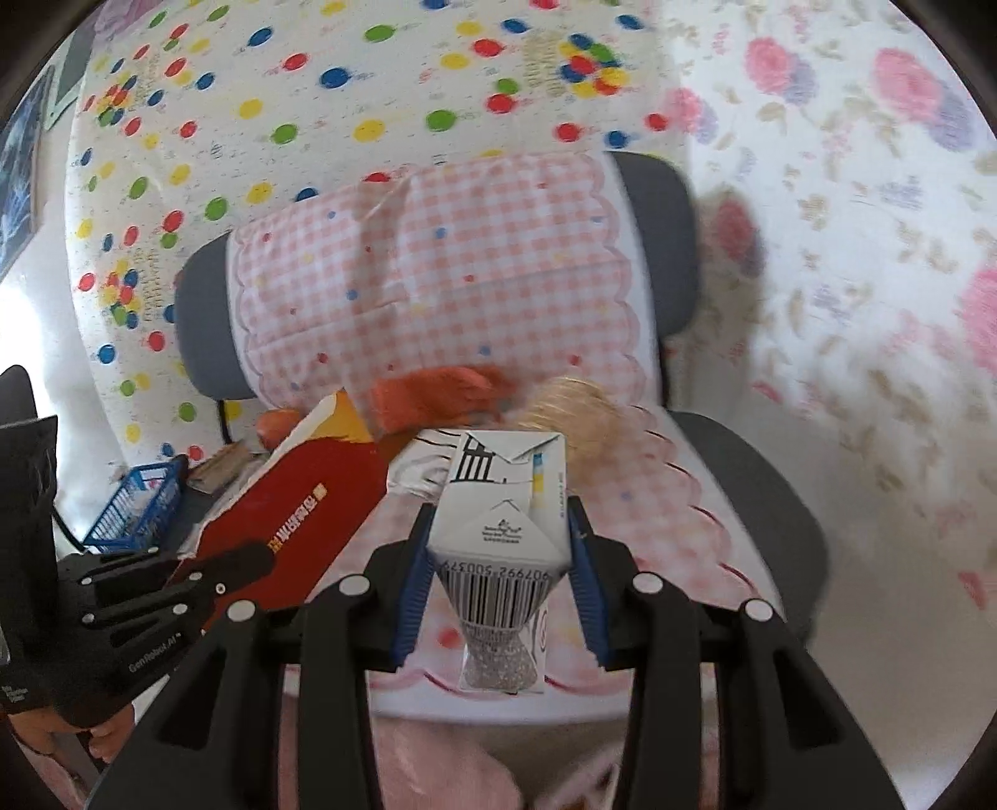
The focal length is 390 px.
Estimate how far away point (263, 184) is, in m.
0.49
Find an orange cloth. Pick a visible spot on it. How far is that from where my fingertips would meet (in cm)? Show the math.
Where the fingertips would meet: pixel (499, 526), depth ≈ 12.9 cm
Orange cloth: pixel (427, 397), depth ≈ 50.0 cm
Forward = object depth − fingertip depth = 50.0 − 12.9 = 37.1 cm
Right of the fingertips ≈ -9.1 cm
Down from the fingertips ≈ -6.7 cm
Straight-line distance = √(forward² + right² + down²) = √(37.1² + (-9.1)² + (-6.7)²) = 38.8 cm
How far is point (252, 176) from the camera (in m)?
0.47
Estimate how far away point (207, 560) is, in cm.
13.7
